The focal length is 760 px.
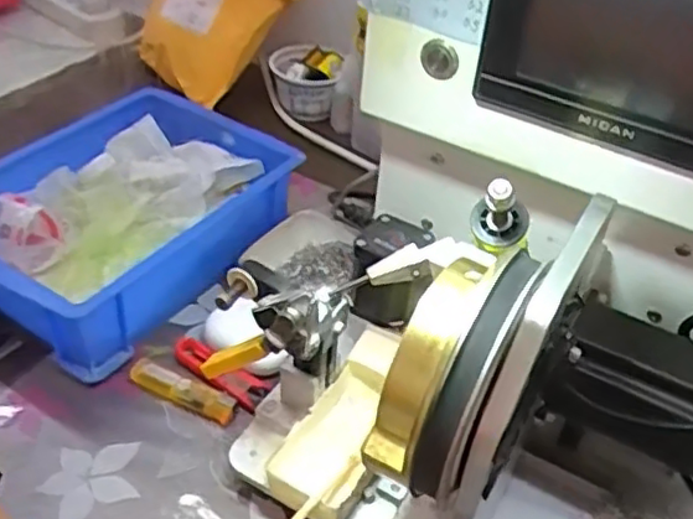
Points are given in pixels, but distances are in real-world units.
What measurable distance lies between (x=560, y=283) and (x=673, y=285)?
6.32 inches

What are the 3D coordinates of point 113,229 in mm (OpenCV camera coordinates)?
(-187, -24, 609)

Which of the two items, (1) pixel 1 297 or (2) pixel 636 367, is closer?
(2) pixel 636 367

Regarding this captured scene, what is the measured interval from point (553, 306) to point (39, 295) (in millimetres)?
346

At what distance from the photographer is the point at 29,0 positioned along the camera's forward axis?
1151 mm

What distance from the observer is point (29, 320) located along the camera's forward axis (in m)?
0.583

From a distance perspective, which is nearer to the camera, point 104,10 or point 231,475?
point 231,475

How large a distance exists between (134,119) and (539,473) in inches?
18.74

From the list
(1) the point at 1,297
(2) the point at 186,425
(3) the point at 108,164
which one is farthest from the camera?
(3) the point at 108,164

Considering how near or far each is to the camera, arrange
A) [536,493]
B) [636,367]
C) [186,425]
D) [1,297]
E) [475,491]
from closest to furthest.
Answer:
[475,491], [636,367], [536,493], [186,425], [1,297]

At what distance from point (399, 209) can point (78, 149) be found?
0.340 metres

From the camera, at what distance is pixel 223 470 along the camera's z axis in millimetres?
474

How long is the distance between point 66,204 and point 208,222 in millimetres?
181

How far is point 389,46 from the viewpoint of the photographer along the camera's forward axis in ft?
1.299

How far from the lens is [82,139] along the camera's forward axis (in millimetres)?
676

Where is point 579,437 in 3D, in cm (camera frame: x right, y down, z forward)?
(14.9, 11.4, 48.5)

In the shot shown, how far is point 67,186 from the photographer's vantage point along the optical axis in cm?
65.7

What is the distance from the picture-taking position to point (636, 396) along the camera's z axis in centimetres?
39.8

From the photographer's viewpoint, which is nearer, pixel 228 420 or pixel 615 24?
pixel 615 24

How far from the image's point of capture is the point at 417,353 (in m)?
0.316

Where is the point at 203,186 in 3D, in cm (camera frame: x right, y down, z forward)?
(-12.1, -6.2, 64.6)

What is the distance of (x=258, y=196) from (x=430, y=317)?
299 millimetres

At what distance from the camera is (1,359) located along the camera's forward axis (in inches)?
21.30
